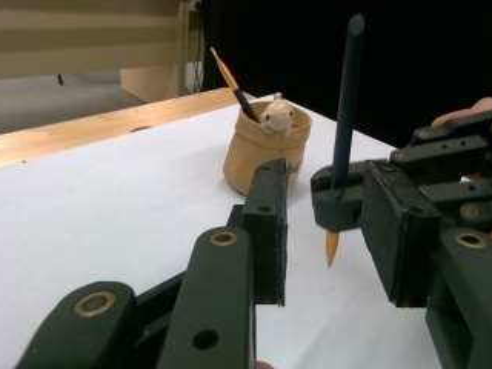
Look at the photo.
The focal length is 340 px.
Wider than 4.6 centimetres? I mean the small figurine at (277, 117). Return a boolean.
false
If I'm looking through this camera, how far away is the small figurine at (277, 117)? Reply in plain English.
The distance between the lens and the small figurine at (277, 117) is 11 inches.
